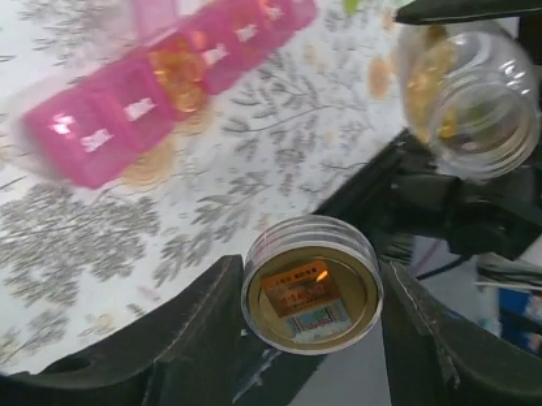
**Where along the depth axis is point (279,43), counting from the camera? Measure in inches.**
12.4 inches.

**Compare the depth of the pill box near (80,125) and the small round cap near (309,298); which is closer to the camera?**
The small round cap.

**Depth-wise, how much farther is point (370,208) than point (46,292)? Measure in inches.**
8.5 inches.

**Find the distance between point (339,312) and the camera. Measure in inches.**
5.6 inches.

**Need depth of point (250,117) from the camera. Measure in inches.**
13.2 inches.

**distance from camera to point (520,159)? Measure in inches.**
6.7 inches.

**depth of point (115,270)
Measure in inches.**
10.6 inches.

